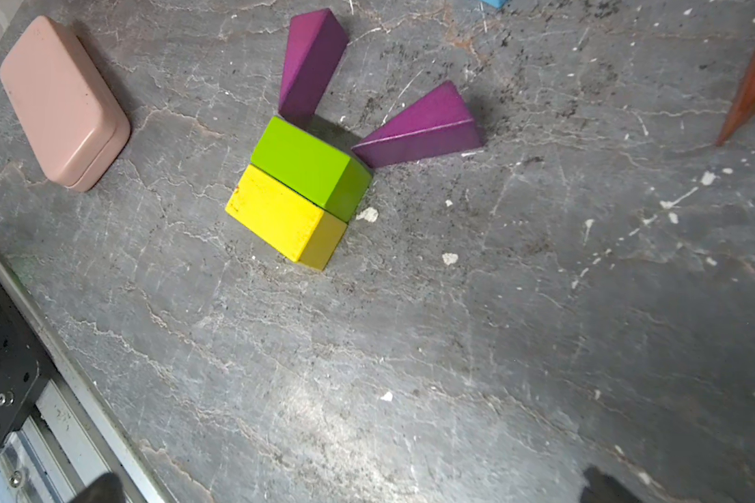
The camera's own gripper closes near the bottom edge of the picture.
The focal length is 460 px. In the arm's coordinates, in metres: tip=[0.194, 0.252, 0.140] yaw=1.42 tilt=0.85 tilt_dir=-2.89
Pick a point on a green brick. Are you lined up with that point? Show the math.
Green brick: at (311, 167)
Where the gripper would land if lowered vertically: (480, 434)
Gap right in the picture ≈ -0.075 m
Gap up in the picture ≈ 0.123 m
Picture right, in the arm's axes = (cos(yaw), sin(yaw)) = (cos(1.42), sin(1.42)) = (0.150, 0.989)
Picture up, in the arm's axes = (-sin(yaw), cos(yaw)) = (-0.989, 0.150)
Move = gap right · picture right + gap up · picture up = -0.075 · (0.150, 0.989) + 0.123 · (-0.989, 0.150) = (-0.133, -0.056) m
New position = tip + move = (0.194, 0.252) + (-0.133, -0.056) = (0.061, 0.196) m
Length of the move = √((-0.133)² + (-0.056)²) = 0.144 m
Lined up (within 0.02 m)? 0.144 ≥ 0.02, so no
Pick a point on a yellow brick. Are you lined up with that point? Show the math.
Yellow brick: at (274, 212)
Where the gripper would land if lowered vertically: (480, 434)
Gap right in the picture ≈ -0.098 m
Gap up in the picture ≈ 0.102 m
Picture right, in the arm's axes = (cos(yaw), sin(yaw)) = (cos(1.42), sin(1.42)) = (0.150, 0.989)
Picture up, in the arm's axes = (-sin(yaw), cos(yaw)) = (-0.989, 0.150)
Move = gap right · picture right + gap up · picture up = -0.098 · (0.150, 0.989) + 0.102 · (-0.989, 0.150) = (-0.116, -0.082) m
New position = tip + move = (0.194, 0.252) + (-0.116, -0.082) = (0.078, 0.170) m
Length of the move = √((-0.116)² + (-0.082)²) = 0.142 m
Lined up (within 0.02 m)? 0.142 ≥ 0.02, so no
